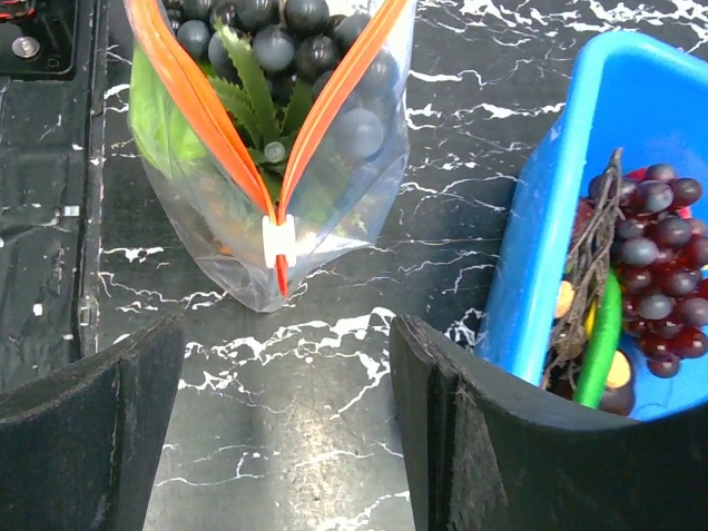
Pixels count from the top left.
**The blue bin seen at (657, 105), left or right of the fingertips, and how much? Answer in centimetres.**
26.2 cm right or so.

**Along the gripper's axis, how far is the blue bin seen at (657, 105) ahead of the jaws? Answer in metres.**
0.225 m ahead.

